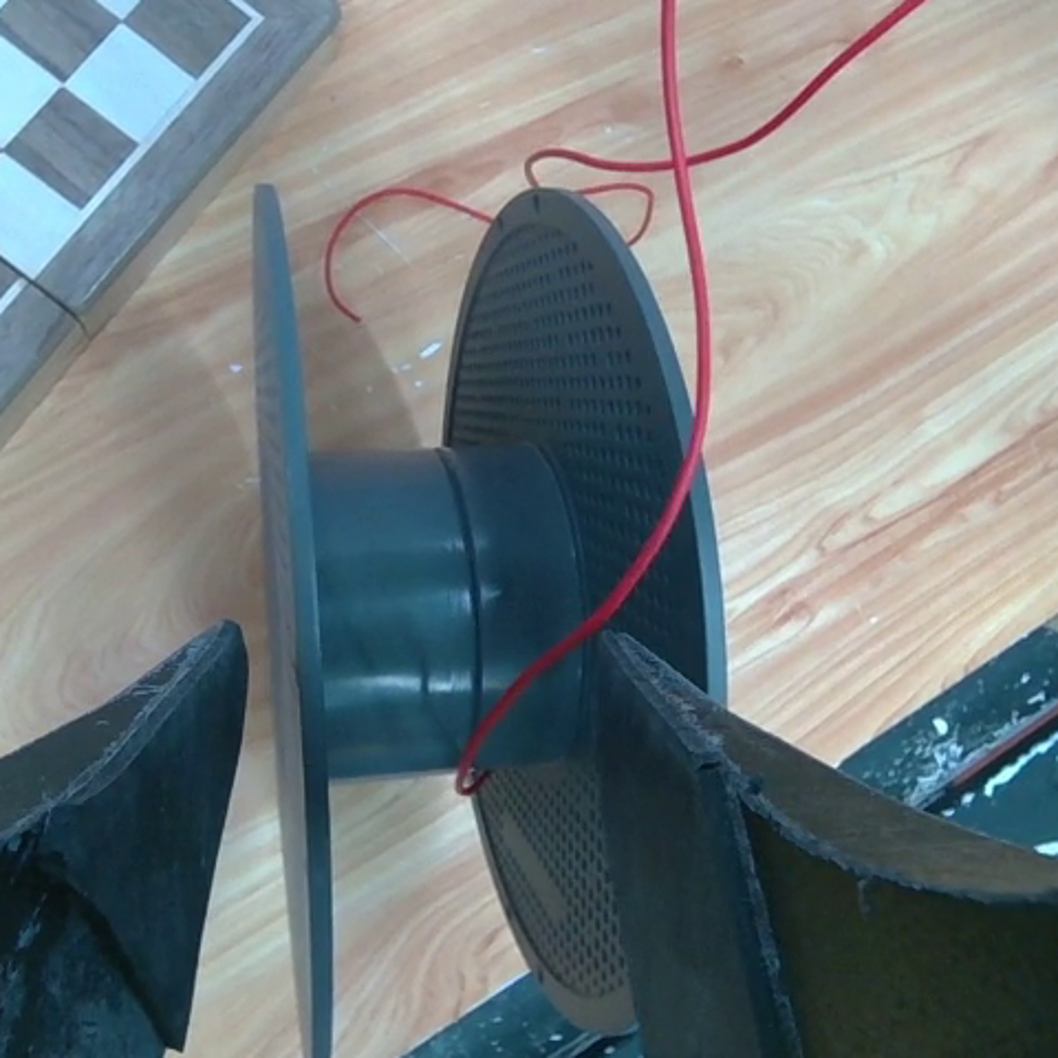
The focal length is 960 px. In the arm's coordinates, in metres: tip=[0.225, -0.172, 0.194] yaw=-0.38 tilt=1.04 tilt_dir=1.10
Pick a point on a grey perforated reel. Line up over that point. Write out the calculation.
Grey perforated reel: at (450, 549)
Where the gripper would land: (382, 653)
Error right in the picture ≈ 0.014 m
Error up in the picture ≈ 0.022 m
Picture right, in the arm's axes = (cos(yaw), sin(yaw)) = (cos(-0.38), sin(-0.38)) = (0.929, -0.371)
Picture up, in the arm's axes = (-sin(yaw), cos(yaw)) = (0.371, 0.929)
Move = error right * picture right + error up * picture up = 0.014 * (0.929, -0.371) + 0.022 * (0.371, 0.929) = (0.021, 0.015) m
Target = tip + move = (0.225, -0.172) + (0.021, 0.015) = (0.246, -0.157) m
Length of the move = sqrt(0.021^2 + 0.015^2) = 0.026 m
Lined up already (within 0.02 m)? 0.026 >= 0.02, so no
